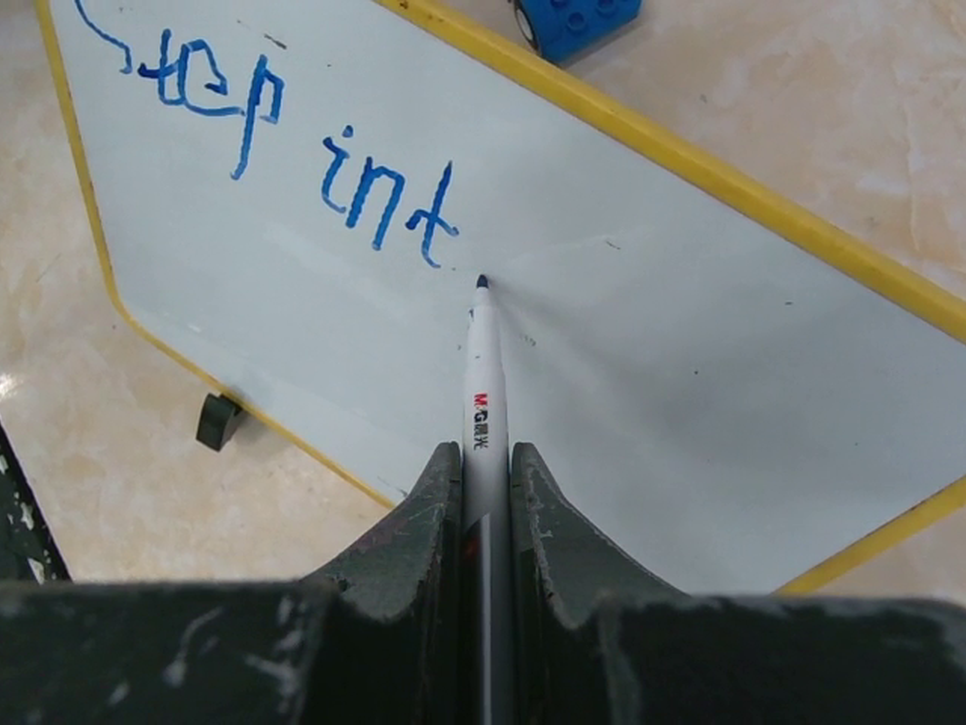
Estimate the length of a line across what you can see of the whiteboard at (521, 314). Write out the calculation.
Real size ≈ 29.7 cm
Endpoints: (48, 45), (905, 532)
Size in pixels = sqrt((905 - 48)^2 + (532 - 45)^2) = 986 px
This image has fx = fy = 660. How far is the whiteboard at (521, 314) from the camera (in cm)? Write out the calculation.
Depth = focal length * real size / size in pixels = 660 * 29.7 / 986 = 19.9 cm
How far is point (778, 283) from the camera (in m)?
0.144
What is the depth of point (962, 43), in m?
0.314
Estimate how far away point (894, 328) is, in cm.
13.7
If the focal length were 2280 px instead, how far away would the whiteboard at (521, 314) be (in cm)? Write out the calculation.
Depth = focal length * real size / size in pixels = 2280 * 29.7 / 986 = 68.7 cm
